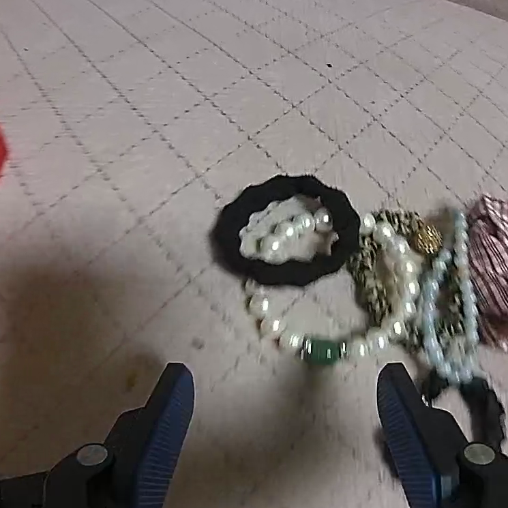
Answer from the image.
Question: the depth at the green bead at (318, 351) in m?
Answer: 0.152

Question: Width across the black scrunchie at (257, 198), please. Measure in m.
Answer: 0.058

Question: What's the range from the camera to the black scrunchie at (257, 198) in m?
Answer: 0.176

